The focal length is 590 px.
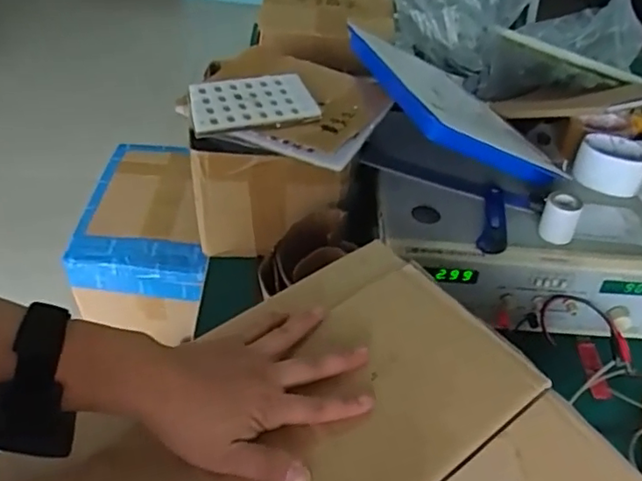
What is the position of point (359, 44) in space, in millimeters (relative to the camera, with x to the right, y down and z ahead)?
(56, -283, 843)

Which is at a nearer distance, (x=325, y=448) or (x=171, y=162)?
(x=325, y=448)

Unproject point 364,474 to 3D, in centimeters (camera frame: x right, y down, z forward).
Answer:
(3.1, 16.6, 41.8)

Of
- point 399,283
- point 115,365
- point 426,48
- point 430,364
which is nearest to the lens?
point 115,365

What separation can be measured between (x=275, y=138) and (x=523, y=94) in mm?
593

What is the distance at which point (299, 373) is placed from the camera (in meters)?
0.447

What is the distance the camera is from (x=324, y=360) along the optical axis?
1.503 ft

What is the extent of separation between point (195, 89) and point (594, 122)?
561mm

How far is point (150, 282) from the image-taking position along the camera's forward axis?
1.187 meters

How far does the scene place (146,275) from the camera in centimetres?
118.8

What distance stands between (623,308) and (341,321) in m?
0.388

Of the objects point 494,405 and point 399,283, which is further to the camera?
point 399,283

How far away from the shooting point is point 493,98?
1077 millimetres

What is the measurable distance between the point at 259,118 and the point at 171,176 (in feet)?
2.276

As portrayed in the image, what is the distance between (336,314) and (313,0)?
718 mm

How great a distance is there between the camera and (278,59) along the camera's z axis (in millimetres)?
822

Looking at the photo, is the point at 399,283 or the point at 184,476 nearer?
the point at 184,476

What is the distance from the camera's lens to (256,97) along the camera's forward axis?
0.729 m

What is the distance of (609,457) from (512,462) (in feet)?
0.254

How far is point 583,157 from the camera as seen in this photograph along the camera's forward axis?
2.539 feet

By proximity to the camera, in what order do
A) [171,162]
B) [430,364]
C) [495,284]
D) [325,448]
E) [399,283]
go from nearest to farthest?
[325,448] < [430,364] < [399,283] < [495,284] < [171,162]

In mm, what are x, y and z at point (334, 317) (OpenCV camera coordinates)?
(11, 66, 503)

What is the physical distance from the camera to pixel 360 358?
1.533ft
